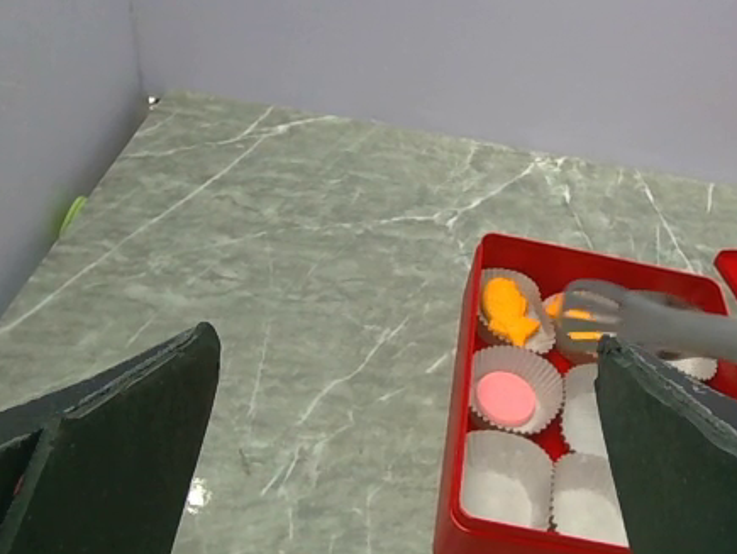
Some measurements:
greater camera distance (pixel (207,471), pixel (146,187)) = pixel (146,187)
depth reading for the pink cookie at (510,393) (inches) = 18.9
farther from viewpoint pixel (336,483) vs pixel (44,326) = pixel (44,326)
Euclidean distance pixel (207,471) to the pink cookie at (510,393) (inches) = 8.4
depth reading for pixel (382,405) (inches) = 18.6
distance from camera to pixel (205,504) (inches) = 16.2
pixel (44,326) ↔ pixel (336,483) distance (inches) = 9.5
